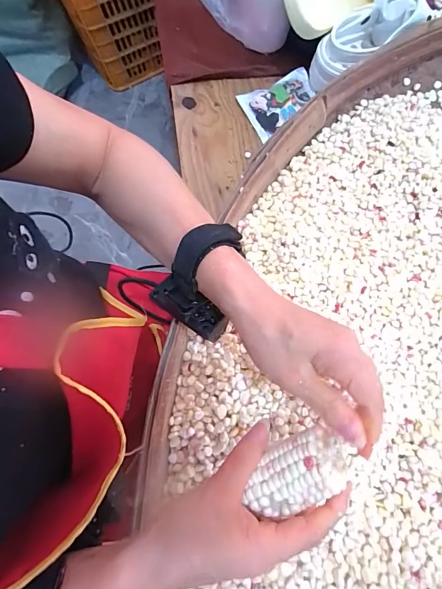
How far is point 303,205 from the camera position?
1.265 feet

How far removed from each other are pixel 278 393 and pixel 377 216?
9.41 inches

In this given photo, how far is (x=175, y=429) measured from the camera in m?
0.354

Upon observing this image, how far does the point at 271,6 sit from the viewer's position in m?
0.424

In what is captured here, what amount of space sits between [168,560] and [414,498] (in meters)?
0.240

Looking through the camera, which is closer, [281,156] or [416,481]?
[416,481]

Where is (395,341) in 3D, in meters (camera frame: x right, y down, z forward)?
(0.193, 0.050, 0.348)

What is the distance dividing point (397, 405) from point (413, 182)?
0.270 metres

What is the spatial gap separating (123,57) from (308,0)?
0.961 meters

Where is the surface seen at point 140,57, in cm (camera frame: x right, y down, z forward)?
(-26.7, -82.1, 114.6)

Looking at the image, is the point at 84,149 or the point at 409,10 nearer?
the point at 84,149

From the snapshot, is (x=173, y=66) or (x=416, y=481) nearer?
(x=416, y=481)

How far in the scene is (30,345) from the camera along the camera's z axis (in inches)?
7.54

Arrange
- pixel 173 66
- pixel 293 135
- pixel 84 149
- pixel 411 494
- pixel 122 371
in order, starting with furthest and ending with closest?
1. pixel 173 66
2. pixel 293 135
3. pixel 411 494
4. pixel 122 371
5. pixel 84 149

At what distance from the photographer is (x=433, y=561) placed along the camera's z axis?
28.9 cm

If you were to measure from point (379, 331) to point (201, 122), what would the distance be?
0.383 metres

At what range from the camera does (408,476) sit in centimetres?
31.9

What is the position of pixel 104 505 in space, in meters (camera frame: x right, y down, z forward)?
(-0.082, 0.153, 0.274)

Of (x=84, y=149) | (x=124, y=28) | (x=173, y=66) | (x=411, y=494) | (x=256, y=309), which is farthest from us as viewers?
(x=124, y=28)

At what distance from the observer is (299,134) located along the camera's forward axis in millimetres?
385

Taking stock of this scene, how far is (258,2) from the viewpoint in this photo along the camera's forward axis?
42.6cm

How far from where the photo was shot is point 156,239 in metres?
0.278

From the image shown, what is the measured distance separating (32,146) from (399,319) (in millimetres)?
362
